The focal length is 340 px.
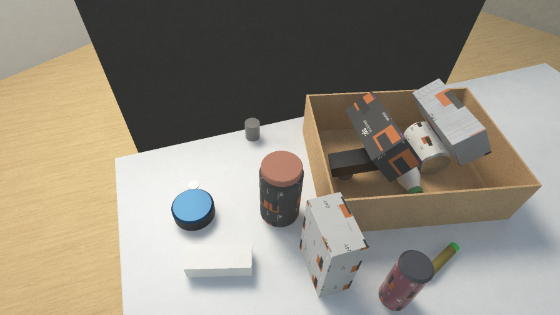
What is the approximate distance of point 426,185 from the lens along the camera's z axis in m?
0.782

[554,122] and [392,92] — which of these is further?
[554,122]

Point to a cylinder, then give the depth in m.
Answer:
(252, 129), 0.830 m

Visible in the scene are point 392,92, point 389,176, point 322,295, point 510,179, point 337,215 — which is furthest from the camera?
point 392,92

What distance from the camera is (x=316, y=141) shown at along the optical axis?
2.359ft

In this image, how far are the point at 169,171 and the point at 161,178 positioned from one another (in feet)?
0.078

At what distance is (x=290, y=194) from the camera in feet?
2.015

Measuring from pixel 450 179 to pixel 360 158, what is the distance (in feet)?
0.785

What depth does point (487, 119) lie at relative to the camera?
0.771m

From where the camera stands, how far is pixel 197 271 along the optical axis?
0.612m

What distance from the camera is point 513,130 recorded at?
0.916 metres

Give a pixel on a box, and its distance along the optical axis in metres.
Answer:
[382,137], 0.643 metres

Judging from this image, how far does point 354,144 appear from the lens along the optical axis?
2.828ft

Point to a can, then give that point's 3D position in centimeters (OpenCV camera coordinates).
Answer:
[193,209], at (-17.3, 10.4, 68.4)

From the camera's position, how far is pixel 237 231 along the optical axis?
694mm

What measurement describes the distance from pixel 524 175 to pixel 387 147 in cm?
30.0

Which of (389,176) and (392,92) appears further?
(392,92)

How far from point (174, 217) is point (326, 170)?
31.2 centimetres

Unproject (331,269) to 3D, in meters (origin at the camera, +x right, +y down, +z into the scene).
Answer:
(0.078, 0.169, 0.520)

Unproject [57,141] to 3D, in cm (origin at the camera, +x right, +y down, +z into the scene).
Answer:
(-136.1, -9.7, 209.1)
